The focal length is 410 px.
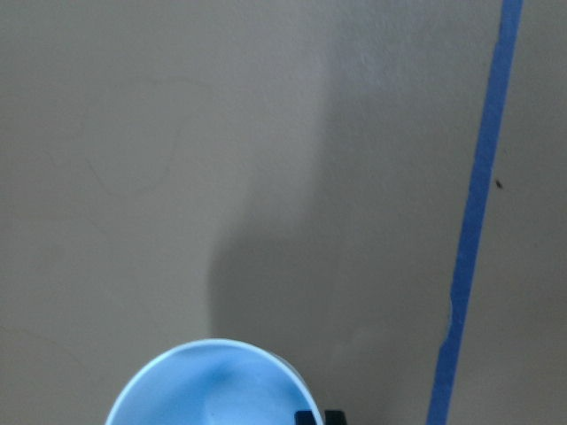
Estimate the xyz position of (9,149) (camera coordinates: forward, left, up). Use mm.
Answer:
(253, 171, 39)

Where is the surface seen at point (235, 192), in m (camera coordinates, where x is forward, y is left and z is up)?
(0.233, 0.028, 0.011)

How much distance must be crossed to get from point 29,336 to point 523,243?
11.34 inches

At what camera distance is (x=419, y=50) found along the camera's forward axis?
220 mm

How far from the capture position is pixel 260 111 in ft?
0.760

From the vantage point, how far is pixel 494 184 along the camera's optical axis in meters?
0.213

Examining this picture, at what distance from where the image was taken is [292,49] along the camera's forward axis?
23.0 cm

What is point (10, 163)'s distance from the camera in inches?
9.97

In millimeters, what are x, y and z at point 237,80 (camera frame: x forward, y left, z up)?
(234, 26, 75)

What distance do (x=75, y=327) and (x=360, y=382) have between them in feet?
0.556

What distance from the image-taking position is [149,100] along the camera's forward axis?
0.241 meters

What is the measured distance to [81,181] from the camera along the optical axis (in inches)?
9.69

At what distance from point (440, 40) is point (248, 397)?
0.719ft

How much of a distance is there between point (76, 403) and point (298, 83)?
0.752 feet

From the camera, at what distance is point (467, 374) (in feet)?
0.699

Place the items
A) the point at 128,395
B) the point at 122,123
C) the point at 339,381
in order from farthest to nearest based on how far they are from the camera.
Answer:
1. the point at 122,123
2. the point at 339,381
3. the point at 128,395

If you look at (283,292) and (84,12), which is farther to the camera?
(84,12)

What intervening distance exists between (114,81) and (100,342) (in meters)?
0.156

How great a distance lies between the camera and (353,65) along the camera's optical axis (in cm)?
22.5

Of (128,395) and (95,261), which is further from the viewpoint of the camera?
(95,261)

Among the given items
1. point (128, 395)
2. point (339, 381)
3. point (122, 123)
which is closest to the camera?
point (128, 395)

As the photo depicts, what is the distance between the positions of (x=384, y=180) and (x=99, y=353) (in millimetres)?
194

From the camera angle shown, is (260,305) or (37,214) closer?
(260,305)
